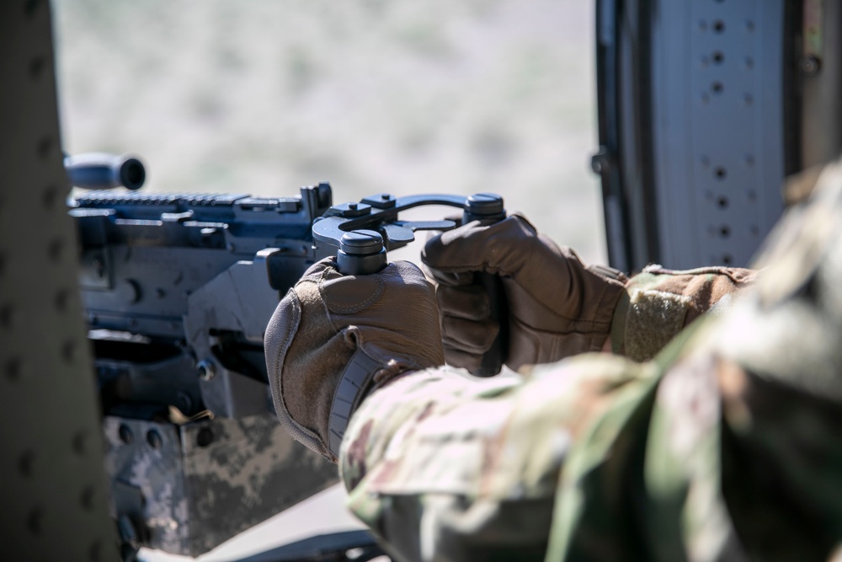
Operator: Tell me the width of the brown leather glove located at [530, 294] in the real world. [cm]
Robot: 9.8 cm.
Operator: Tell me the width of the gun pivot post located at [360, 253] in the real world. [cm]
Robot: 3.0 cm.
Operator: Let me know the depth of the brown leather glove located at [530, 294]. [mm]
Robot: 882 mm.
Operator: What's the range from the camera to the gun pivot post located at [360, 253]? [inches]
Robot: 29.1 in.
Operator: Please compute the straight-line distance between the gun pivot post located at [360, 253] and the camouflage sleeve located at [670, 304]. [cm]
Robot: 23.2 cm.
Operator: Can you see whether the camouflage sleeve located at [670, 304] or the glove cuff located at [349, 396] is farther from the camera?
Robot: The camouflage sleeve.
